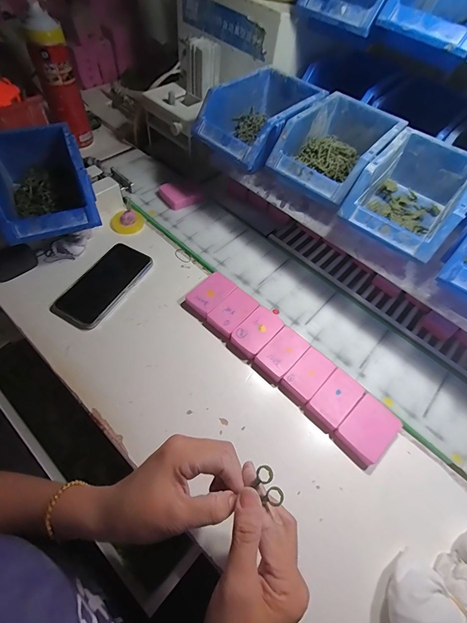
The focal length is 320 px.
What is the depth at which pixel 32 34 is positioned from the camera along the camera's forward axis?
1.793 feet

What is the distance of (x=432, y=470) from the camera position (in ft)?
1.24

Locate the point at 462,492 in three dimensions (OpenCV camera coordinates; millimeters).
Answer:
(265, 209, 365)

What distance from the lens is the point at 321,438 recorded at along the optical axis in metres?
0.39

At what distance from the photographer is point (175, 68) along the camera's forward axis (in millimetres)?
590

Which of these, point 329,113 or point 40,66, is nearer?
point 329,113

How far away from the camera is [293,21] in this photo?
0.48 m

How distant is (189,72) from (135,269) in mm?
370

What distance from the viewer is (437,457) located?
15.43 inches

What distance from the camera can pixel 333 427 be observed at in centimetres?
38.4

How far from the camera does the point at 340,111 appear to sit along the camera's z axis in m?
0.50

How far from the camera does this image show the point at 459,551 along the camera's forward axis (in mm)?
333

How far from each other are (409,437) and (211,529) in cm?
26.8

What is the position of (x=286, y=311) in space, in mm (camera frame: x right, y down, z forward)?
(79, 0, 475)

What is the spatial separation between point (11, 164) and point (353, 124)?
53.7cm

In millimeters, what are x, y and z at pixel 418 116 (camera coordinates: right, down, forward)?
(341, -361, 583)

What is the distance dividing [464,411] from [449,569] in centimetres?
18.2

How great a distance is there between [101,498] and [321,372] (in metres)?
0.28

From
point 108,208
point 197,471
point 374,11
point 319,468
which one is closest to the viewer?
point 197,471

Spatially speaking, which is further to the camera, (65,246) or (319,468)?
(65,246)

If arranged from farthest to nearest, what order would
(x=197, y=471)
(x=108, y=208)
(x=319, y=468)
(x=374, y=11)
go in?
1. (x=108, y=208)
2. (x=374, y=11)
3. (x=319, y=468)
4. (x=197, y=471)

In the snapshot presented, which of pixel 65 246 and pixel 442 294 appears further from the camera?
pixel 65 246

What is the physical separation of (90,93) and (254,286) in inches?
28.55
